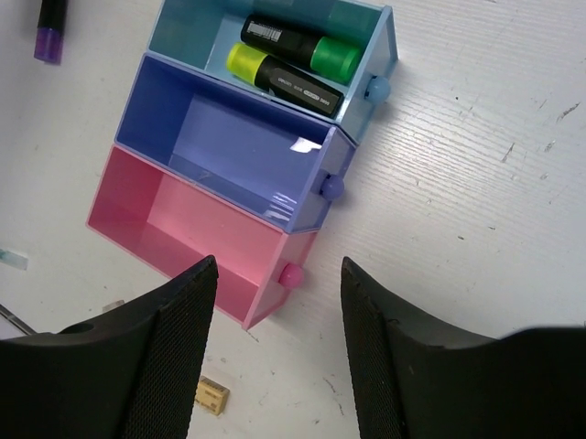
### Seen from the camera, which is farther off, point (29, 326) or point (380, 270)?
point (29, 326)

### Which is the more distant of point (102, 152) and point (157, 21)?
point (102, 152)

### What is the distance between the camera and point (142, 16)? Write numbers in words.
fourteen inches

